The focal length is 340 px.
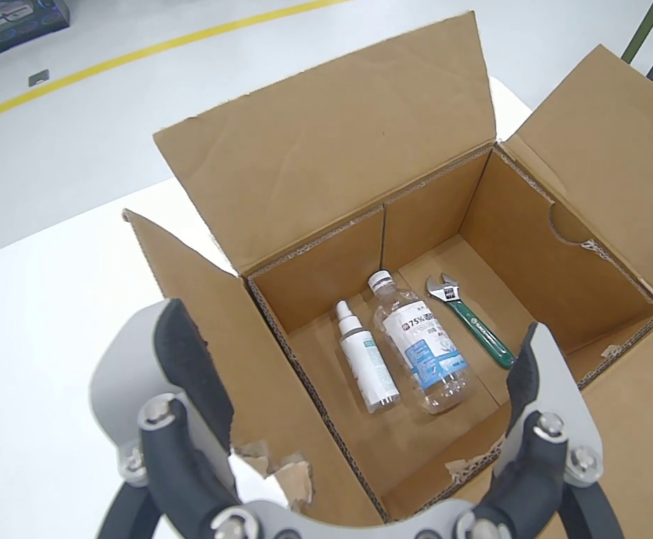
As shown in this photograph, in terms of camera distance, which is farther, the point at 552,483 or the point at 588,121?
the point at 588,121

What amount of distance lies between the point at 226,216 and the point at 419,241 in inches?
8.79

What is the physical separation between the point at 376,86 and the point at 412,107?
36 millimetres

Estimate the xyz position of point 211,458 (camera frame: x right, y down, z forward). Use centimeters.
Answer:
(-2.9, 4.6, 8.0)

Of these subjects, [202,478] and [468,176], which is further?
[468,176]

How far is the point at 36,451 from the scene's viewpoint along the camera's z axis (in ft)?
1.272

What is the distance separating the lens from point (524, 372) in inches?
3.82

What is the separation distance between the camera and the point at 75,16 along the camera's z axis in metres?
2.258

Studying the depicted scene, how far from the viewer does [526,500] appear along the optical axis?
0.191 feet

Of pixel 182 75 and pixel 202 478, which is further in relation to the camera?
pixel 182 75

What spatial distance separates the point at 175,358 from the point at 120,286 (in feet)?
1.539

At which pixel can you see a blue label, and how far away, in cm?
(424,348), 32.8 cm

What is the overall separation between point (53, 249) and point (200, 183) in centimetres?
43.4

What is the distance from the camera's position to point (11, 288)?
20.05 inches

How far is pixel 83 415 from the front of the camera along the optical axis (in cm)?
40.4

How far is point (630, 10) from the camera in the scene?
2.023 m

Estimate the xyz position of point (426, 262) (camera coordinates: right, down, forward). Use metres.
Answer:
(0.127, -0.009, 0.421)

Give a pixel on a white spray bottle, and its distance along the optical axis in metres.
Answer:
[365, 363], 0.337 metres

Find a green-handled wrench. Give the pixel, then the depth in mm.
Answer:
(481,330), 362 mm

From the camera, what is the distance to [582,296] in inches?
11.62
